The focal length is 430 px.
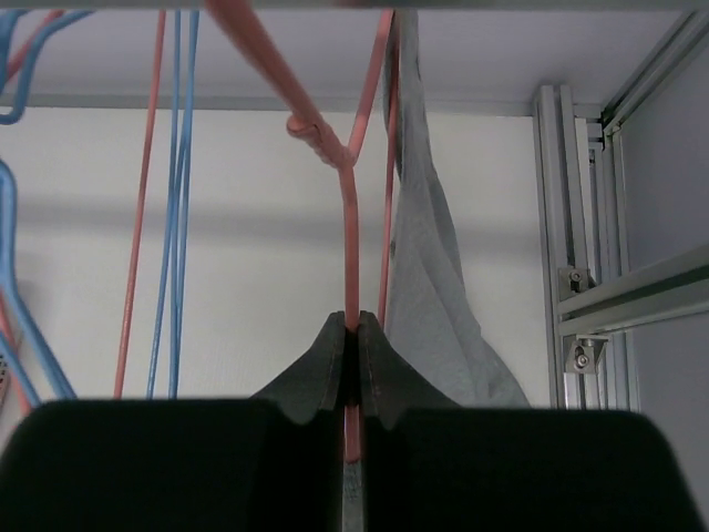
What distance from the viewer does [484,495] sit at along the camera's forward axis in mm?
29

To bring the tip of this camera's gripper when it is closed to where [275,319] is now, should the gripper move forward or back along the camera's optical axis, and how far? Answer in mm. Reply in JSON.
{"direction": "forward", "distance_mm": 405}

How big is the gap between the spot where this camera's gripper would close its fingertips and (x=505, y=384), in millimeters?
414

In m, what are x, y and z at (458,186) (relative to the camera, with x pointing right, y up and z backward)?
(0.137, 0.114, -0.580)

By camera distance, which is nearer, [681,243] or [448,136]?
[681,243]

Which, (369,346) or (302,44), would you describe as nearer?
(369,346)

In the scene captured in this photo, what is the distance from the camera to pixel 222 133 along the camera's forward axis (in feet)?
2.062

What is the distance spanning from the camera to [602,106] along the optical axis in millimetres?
609

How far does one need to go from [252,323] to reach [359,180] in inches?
9.41

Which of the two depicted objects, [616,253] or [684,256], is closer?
[684,256]

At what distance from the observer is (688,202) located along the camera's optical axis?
1.536 ft

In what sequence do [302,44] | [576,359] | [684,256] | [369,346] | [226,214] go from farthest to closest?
[226,214] > [302,44] > [576,359] > [684,256] > [369,346]

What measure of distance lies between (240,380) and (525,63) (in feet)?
1.759

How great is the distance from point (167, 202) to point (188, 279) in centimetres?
12.1

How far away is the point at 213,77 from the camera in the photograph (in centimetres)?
61.1

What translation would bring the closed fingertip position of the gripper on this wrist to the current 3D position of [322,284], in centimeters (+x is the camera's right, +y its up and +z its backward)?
(-4.1, 0.1, -41.2)

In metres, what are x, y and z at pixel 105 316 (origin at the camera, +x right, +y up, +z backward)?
(-0.334, -0.060, -0.574)

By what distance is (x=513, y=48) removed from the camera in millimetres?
519

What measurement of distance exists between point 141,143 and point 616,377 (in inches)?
27.83

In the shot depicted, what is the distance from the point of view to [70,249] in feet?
1.974

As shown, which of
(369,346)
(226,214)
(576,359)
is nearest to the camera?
(369,346)

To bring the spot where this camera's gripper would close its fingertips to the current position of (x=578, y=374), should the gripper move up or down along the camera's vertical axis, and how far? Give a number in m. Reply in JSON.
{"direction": "down", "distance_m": 0.097}

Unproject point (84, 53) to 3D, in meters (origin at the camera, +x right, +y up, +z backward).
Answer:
(-0.370, 0.298, -0.585)

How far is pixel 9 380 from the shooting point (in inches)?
21.93

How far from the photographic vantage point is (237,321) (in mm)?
558

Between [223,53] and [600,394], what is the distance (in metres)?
0.621

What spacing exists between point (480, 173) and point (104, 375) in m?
0.561
